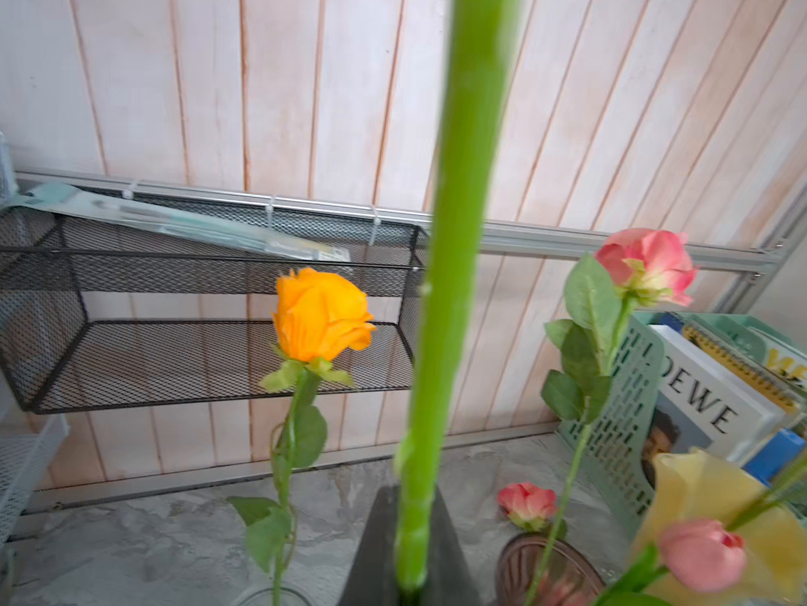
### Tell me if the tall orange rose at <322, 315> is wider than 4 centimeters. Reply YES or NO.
YES

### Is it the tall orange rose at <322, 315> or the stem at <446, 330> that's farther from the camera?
the tall orange rose

